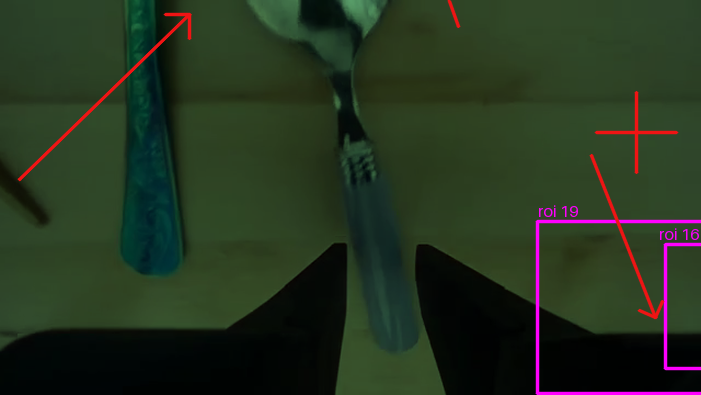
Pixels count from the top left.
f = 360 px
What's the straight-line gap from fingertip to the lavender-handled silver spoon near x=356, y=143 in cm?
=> My estimate: 3.8 centimeters.
